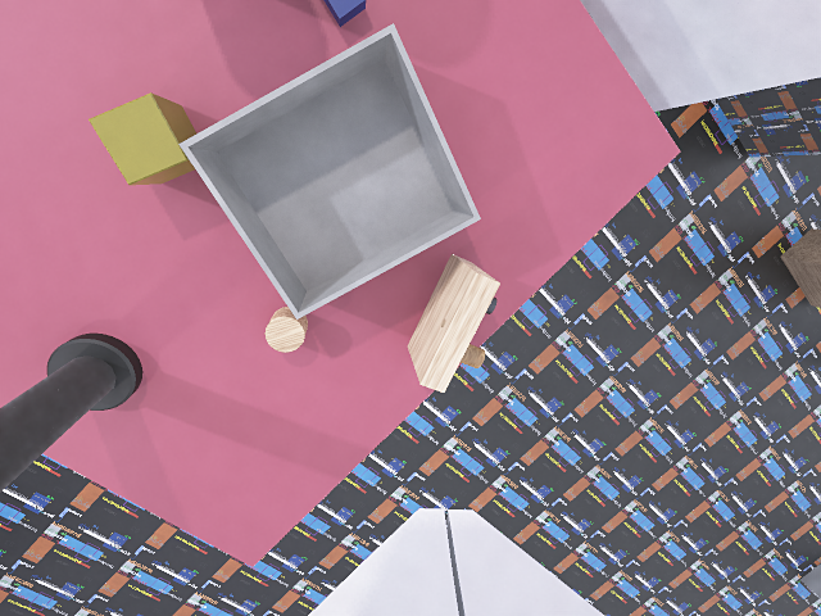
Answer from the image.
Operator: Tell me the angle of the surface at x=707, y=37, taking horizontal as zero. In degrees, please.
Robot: 90
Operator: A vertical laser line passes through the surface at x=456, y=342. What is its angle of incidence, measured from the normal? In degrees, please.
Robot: 0
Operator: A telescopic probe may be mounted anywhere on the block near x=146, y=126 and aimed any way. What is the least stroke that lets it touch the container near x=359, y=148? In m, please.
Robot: 0.005
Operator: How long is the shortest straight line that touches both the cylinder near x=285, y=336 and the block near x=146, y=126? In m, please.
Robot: 0.171
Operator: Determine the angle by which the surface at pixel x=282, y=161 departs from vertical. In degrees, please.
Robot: 90
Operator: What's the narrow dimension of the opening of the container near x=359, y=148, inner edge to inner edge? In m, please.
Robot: 0.171
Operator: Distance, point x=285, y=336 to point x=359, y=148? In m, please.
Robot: 0.222
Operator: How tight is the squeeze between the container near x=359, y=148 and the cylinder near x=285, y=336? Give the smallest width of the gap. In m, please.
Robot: 0.019
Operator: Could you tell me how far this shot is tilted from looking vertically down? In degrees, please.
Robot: 19
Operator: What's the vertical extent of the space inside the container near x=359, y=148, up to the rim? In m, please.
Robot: 0.081
